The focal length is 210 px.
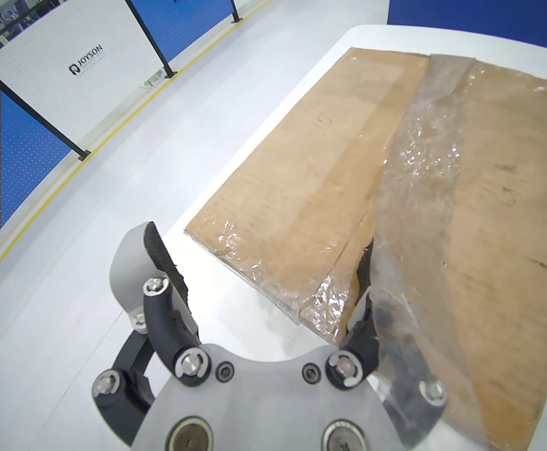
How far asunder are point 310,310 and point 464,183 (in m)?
0.13

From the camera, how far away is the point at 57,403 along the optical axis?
0.95m

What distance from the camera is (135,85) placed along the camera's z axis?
7.100ft

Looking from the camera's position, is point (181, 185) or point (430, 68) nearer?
point (430, 68)

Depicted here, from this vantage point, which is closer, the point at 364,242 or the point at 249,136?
the point at 364,242

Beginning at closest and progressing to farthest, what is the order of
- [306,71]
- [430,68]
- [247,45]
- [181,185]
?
[430,68], [181,185], [306,71], [247,45]

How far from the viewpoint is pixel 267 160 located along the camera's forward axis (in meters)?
0.17

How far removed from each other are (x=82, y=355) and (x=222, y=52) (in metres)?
3.18

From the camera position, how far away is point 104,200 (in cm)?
161.7

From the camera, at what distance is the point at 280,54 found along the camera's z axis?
200.8cm

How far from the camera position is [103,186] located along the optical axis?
1713 millimetres

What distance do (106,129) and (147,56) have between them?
93.1 cm

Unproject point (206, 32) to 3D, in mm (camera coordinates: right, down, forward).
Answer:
(-788, -2608, 2547)

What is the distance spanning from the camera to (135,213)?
1.45m

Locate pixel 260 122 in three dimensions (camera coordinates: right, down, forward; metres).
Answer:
(-0.043, -0.828, 1.569)

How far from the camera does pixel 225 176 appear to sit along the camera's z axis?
1.387ft

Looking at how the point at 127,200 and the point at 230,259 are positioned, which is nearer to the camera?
the point at 230,259

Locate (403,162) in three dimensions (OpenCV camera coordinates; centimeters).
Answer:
(9.8, -4.8, 14.2)

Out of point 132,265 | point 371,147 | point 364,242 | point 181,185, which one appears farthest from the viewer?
point 181,185

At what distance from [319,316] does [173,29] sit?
3391mm

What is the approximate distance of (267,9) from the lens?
2.76 metres

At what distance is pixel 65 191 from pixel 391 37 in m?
2.66

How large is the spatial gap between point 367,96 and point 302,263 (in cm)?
17.6
